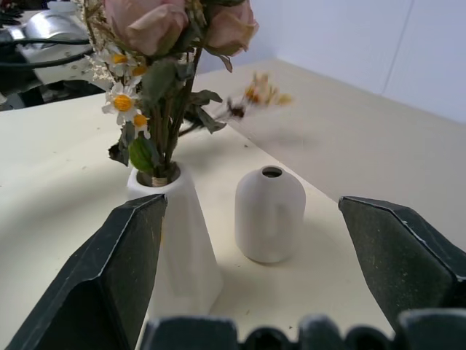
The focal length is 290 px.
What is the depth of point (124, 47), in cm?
15.0
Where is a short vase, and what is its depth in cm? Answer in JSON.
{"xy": [270, 213], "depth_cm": 26.4}
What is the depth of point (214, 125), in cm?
21.5
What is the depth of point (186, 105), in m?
0.185
